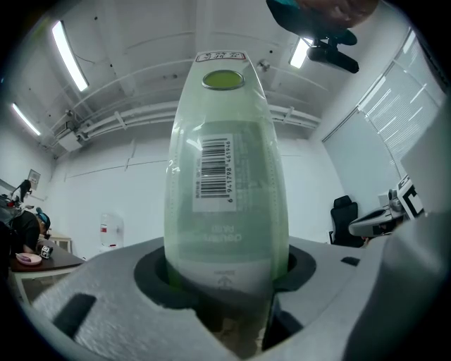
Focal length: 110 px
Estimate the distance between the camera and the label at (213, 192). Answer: Estimated at 0.065m.
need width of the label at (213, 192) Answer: The label at (213, 192): about 0.026m.
